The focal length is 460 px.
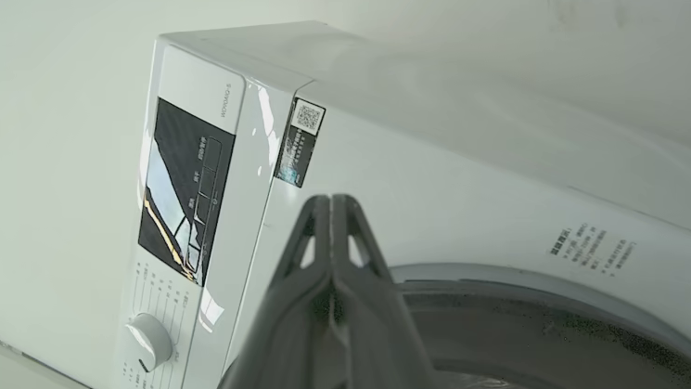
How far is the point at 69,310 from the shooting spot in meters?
1.47

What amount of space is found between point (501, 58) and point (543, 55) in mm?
71

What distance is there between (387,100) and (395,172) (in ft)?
0.22

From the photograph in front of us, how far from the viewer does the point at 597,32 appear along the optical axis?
79.6cm

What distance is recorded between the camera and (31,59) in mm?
1152

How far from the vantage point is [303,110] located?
338 millimetres

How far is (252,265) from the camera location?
39.6cm

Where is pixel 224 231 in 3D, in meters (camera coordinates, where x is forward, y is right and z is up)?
(0.395, -0.106, -0.032)

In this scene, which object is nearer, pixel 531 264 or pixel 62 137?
pixel 531 264

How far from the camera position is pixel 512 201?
326 millimetres

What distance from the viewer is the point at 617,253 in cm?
32.3

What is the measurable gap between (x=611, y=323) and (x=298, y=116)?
0.832 feet

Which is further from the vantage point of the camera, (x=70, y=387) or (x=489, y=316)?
(x=70, y=387)

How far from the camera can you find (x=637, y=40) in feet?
2.58

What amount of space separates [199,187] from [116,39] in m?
0.90

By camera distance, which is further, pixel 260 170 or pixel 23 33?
pixel 23 33

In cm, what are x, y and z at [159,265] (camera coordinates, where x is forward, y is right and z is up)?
(43.6, -18.1, -6.8)
